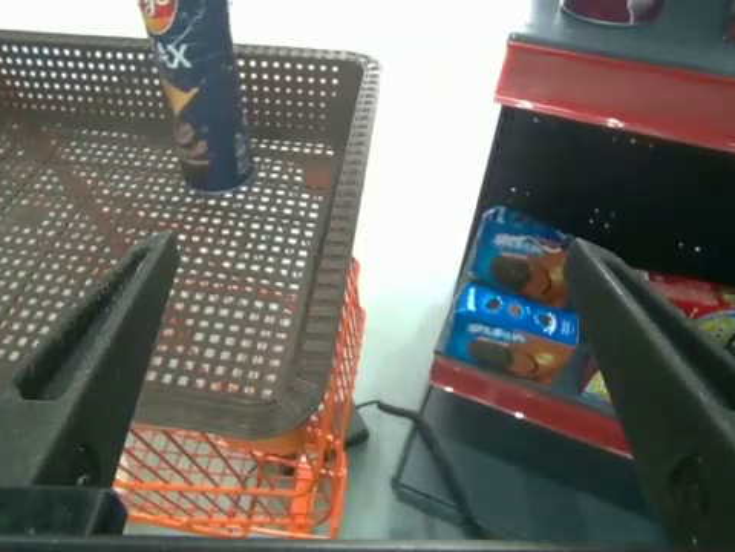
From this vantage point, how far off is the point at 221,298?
34 cm
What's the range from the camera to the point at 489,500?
90 cm
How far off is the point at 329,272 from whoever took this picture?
26 cm
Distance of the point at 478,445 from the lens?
96 cm
